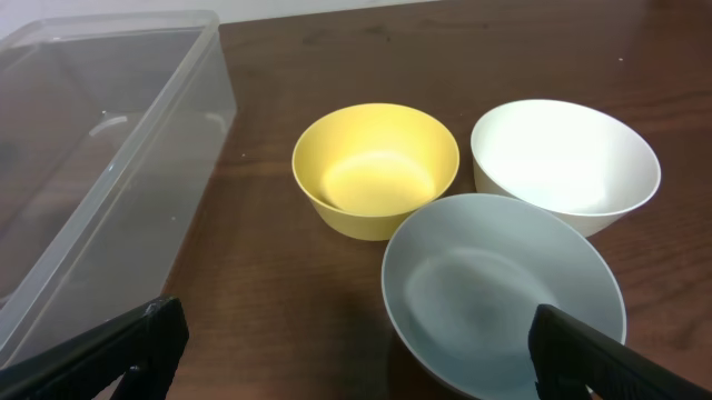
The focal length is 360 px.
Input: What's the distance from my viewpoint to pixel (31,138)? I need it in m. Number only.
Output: 0.303
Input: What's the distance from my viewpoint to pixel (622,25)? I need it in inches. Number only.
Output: 18.1
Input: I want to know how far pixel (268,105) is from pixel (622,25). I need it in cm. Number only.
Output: 46.1
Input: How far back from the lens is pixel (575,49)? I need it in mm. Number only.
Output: 427
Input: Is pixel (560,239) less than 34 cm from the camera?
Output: Yes
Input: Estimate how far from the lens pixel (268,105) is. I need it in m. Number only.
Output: 0.389
